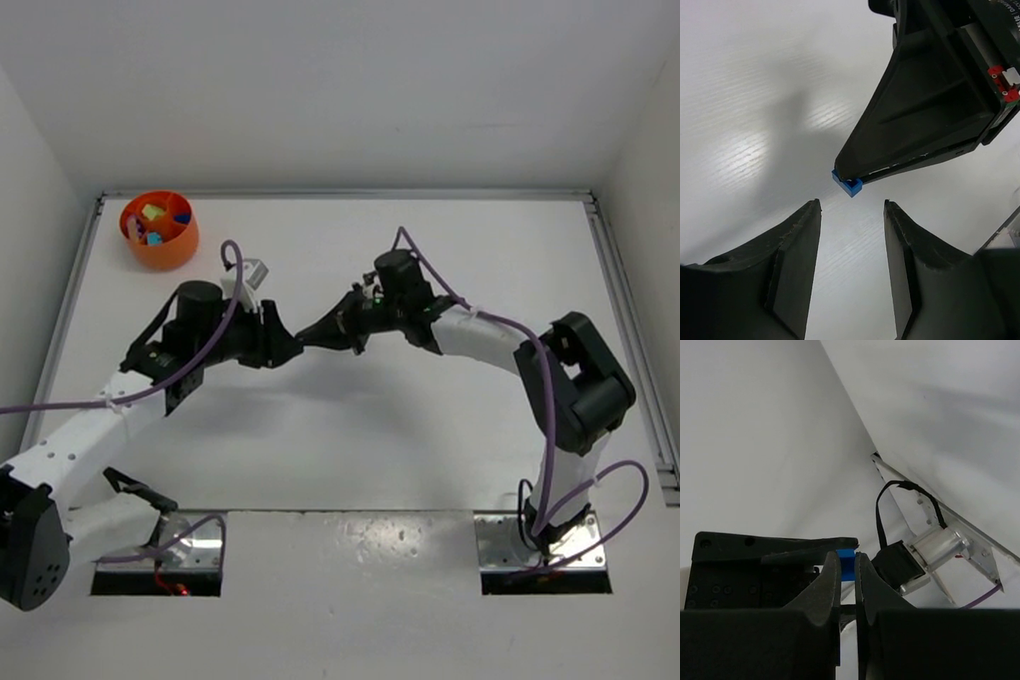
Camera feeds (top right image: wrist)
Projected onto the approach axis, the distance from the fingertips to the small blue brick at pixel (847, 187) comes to 0.009 m.
